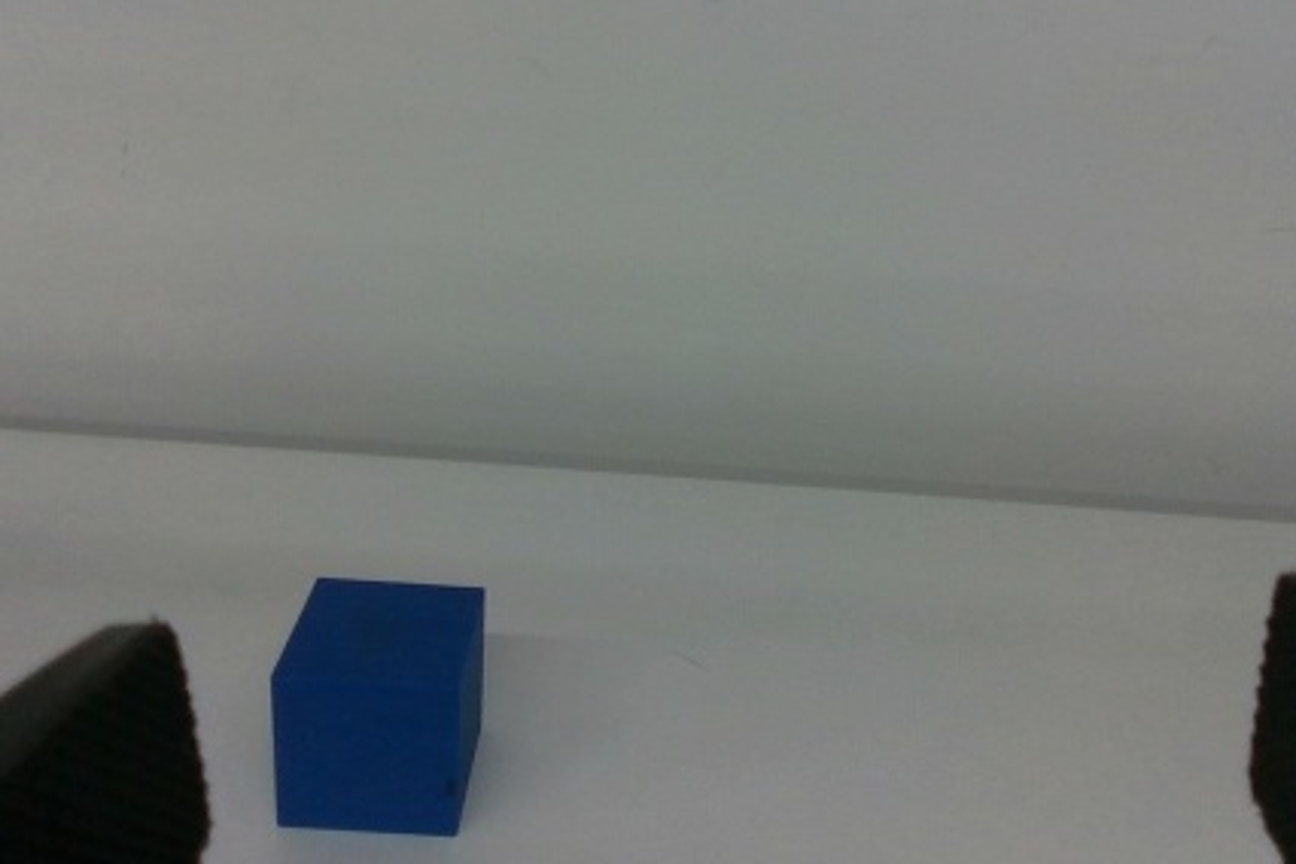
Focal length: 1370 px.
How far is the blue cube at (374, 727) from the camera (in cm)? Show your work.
Actual span ~ 7.0 cm
Edges: (368, 827), (383, 581)
Span in the image = sqrt((383 - 368)**2 + (827 - 581)**2) = 246 px
Distance = focal length * actual span / span in the image = 1370 * 7.0 / 246 = 39.0 cm
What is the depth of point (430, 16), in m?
0.586
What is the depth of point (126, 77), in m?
0.596
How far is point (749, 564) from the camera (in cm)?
54.7
